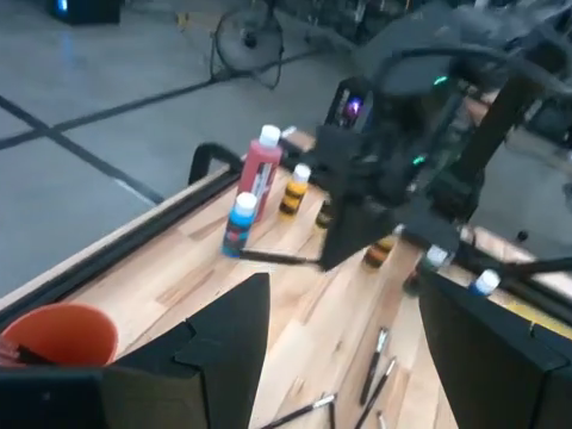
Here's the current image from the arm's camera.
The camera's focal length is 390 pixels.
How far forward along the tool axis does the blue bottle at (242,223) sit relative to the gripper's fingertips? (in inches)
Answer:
The forward distance from the fingertips along the tool axis to the blue bottle at (242,223) is 16.0 inches.
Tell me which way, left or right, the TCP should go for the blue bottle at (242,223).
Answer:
Aligning the TCP with the blue bottle at (242,223) requires a shift to the left.
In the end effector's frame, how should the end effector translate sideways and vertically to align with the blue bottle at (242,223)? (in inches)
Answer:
Aligning the claw with the blue bottle at (242,223) in the gripper's frame takes 4.6 inches left and 5.3 inches down.
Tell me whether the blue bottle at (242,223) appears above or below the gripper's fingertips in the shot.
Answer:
In the shot, the blue bottle at (242,223) is above the gripper's fingertips.
